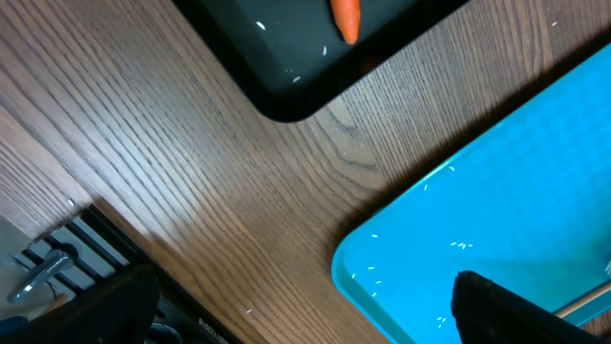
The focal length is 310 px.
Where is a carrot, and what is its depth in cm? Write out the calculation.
Position in the image: (342, 14)
Edges: (336, 23), (359, 20)
Size in pixels = √((359 − 336)² + (23 − 20)²) = 23 px
True size ≈ 1.5 cm
Depth = focal length × true size / size in pixels = 310 × 1.5 / 23 = 20.2 cm
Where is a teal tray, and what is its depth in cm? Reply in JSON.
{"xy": [514, 200], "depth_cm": 28.8}
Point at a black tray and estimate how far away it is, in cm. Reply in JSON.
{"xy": [265, 56], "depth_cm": 20.9}
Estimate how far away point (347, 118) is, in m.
0.238
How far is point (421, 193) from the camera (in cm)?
27.0
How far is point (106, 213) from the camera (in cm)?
24.1
